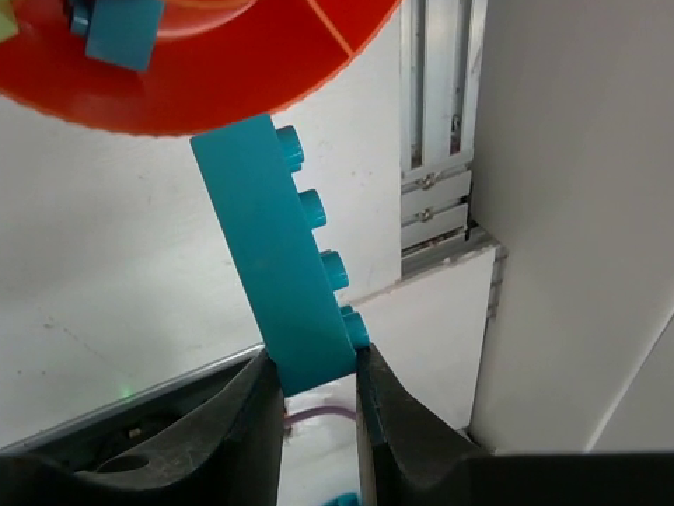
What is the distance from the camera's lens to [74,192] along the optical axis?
0.857 ft

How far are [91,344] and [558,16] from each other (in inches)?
12.58

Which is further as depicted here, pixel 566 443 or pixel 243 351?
pixel 566 443

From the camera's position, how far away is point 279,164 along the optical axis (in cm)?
12.6

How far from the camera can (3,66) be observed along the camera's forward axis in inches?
5.60

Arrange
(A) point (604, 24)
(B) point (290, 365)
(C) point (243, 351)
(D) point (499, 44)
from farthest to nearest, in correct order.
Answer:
1. (C) point (243, 351)
2. (D) point (499, 44)
3. (A) point (604, 24)
4. (B) point (290, 365)

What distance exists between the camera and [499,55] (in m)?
0.338

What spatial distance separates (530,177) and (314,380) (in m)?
0.290

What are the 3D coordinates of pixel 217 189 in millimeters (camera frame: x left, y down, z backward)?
(27, -14, -125)

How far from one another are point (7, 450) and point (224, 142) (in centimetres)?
33.0

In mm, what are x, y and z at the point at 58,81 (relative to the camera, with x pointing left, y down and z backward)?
(77, -47, -155)

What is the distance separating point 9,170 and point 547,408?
44.2cm

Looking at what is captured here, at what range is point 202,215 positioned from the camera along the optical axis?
301mm

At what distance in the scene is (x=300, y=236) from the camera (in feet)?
0.416

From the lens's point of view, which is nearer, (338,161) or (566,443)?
(338,161)

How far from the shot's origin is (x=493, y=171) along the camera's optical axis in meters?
0.395

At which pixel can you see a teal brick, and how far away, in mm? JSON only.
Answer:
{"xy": [286, 251], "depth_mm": 127}

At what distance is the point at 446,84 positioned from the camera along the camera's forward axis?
0.336 metres
